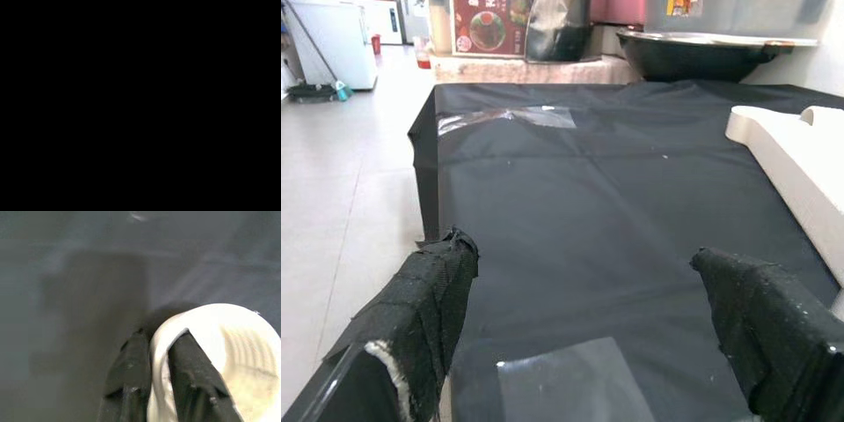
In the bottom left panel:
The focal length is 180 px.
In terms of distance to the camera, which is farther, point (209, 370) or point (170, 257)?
point (170, 257)

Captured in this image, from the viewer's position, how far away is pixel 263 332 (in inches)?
4.04

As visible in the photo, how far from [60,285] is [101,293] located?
23mm

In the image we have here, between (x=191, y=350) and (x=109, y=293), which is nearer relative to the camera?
(x=191, y=350)

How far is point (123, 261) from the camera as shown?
0.335 ft

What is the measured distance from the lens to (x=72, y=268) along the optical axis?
0.10 meters

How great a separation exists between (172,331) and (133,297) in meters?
0.03

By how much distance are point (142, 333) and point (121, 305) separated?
20 millimetres

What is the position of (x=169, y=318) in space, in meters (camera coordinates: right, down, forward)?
(0.015, 0.002, 0.097)

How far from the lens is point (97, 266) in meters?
0.10

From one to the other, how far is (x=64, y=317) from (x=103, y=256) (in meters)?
0.04

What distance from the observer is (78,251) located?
0.10m

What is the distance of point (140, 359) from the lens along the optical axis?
7.4 centimetres

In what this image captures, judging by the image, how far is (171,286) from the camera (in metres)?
0.10

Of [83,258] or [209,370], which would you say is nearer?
[209,370]

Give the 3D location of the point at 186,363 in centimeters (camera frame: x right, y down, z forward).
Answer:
(1.7, 1.8, 6.7)

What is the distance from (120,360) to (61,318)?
0.05m

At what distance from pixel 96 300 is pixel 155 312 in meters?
0.03

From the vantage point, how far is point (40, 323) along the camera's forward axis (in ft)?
0.33

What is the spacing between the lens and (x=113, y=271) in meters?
0.10

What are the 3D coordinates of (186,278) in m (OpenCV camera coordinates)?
(0.027, -0.021, 0.105)
